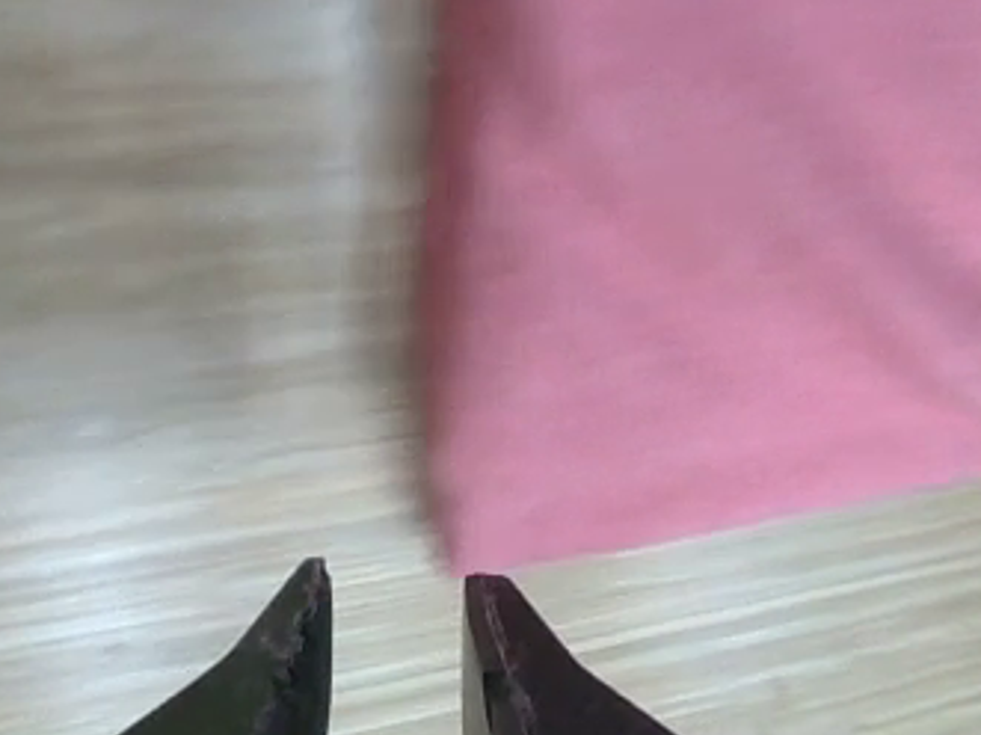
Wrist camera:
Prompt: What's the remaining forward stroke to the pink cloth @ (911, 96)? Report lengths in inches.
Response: About 2.5 inches, forward only.

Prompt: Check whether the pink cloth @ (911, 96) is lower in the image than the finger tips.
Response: No.

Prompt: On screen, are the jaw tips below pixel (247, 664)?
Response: No.

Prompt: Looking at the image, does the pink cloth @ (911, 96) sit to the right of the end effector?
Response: yes

